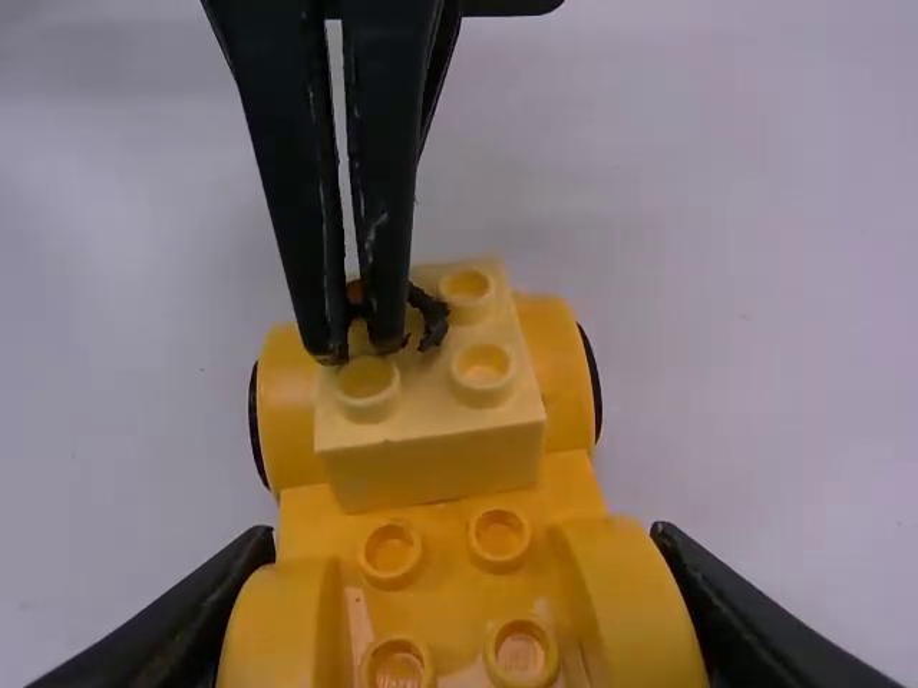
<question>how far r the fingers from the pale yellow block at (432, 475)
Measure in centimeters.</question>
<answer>Something like 1.9 centimeters.</answer>
